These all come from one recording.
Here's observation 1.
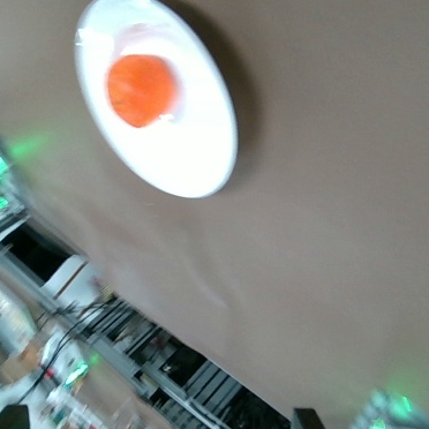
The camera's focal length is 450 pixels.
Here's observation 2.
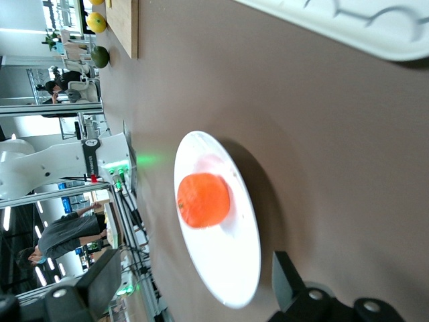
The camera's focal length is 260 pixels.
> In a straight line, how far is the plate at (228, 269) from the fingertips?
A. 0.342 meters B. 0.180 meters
B
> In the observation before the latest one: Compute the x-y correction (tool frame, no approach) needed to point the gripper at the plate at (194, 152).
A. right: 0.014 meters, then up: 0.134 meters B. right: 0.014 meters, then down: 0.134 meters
A
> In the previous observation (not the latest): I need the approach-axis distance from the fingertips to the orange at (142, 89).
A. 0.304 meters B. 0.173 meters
A
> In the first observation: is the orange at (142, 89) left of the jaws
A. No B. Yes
B
